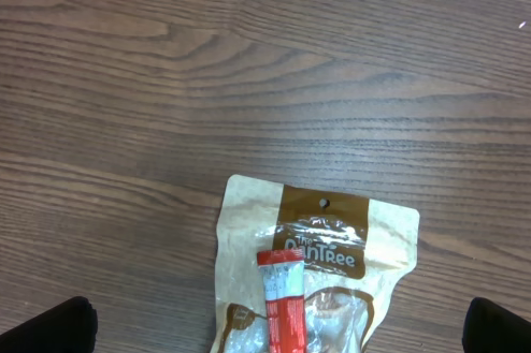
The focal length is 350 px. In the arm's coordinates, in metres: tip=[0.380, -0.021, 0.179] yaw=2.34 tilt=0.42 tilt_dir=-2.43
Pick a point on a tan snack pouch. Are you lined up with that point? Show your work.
Tan snack pouch: pixel (354, 231)
Where the gripper would land: (268, 232)
Offset right in the picture ≈ 0.066 m
Offset up in the picture ≈ 0.000 m
Picture right, in the arm's axes = (cos(yaw), sin(yaw)) = (cos(2.34), sin(2.34)) = (-0.696, 0.718)
Picture up, in the arm's axes = (-sin(yaw), cos(yaw)) = (-0.718, -0.696)
Move = offset right × picture right + offset up × picture up = 0.066 × (-0.696, 0.718) + 0.000 × (-0.718, -0.696) = (-0.046, 0.047) m
New position = tip + move = (0.380, -0.021) + (-0.046, 0.047) = (0.334, 0.026) m
Length of the move = √((-0.046)² + 0.047²) = 0.066 m
Lined up (within 0.02 m)? 0.066 ≥ 0.02, so no
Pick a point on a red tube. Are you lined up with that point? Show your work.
Red tube: pixel (282, 263)
Where the gripper would land: (268, 232)
Offset right in the picture ≈ 0.010 m
Offset up in the picture ≈ -0.021 m
Picture right, in the arm's axes = (cos(yaw), sin(yaw)) = (cos(2.34), sin(2.34)) = (-0.696, 0.718)
Picture up, in the arm's axes = (-sin(yaw), cos(yaw)) = (-0.718, -0.696)
Move = offset right × picture right + offset up × picture up = 0.010 × (-0.696, 0.718) + (-0.021) × (-0.718, -0.696) = (0.008, 0.022) m
New position = tip + move = (0.380, -0.021) + (0.008, 0.022) = (0.388, 0.001) m
Length of the move = √(0.008² + 0.022²) = 0.023 m
Lined up (within 0.02 m)? 0.023 ≥ 0.02, so no
